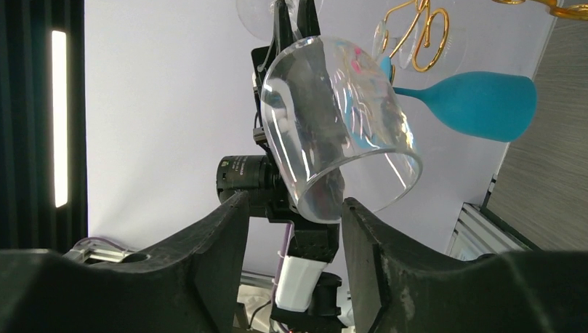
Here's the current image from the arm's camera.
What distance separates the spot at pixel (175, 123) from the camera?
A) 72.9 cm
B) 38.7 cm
A
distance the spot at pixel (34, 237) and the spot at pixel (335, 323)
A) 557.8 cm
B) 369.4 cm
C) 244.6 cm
C
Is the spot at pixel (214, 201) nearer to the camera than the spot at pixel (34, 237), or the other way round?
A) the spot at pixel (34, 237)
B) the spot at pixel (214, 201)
B
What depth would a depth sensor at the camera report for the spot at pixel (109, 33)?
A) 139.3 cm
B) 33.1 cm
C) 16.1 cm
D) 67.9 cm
D
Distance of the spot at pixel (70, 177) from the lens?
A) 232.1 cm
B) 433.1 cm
A
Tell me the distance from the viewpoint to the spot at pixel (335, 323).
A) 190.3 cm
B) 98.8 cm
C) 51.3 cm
C
